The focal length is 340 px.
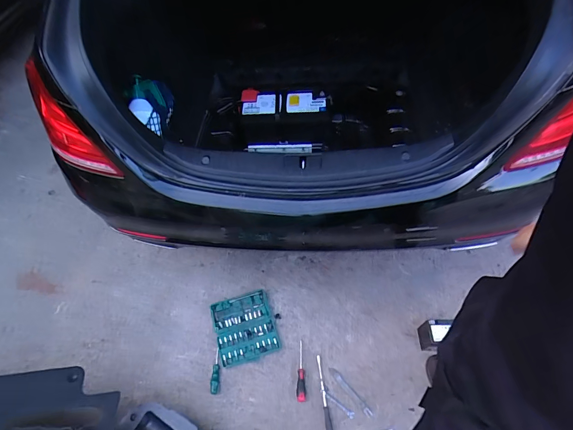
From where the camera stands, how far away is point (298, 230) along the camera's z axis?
3.323 ft

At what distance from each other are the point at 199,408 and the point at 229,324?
29.8 cm

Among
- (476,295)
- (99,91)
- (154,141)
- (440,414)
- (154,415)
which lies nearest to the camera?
(440,414)

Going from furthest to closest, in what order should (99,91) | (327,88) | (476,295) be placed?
(327,88), (99,91), (476,295)

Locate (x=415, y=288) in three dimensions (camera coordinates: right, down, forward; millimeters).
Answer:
(541, 308, 1417)

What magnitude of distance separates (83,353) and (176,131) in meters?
0.90

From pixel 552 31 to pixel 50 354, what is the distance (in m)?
1.76

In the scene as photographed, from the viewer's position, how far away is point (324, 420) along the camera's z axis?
3.814 ft

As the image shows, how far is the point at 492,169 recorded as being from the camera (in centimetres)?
84.1

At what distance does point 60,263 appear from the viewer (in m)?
1.41

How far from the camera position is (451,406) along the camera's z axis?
1.463 feet

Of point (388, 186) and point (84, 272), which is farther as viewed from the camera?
point (84, 272)

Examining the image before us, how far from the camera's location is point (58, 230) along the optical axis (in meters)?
1.46

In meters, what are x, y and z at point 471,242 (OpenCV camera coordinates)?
(0.581, 0.084, 1.065)

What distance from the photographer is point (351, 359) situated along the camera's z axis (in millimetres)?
1275

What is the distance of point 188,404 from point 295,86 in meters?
1.26

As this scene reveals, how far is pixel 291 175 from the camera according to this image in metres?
0.94

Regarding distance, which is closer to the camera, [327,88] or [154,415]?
[154,415]

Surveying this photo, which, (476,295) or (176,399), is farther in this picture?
(176,399)

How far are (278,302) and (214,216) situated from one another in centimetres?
57.2

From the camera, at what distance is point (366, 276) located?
145.0 centimetres

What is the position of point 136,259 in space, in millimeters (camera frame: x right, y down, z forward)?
(-646, 191, 1434)

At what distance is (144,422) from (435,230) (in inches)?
43.04
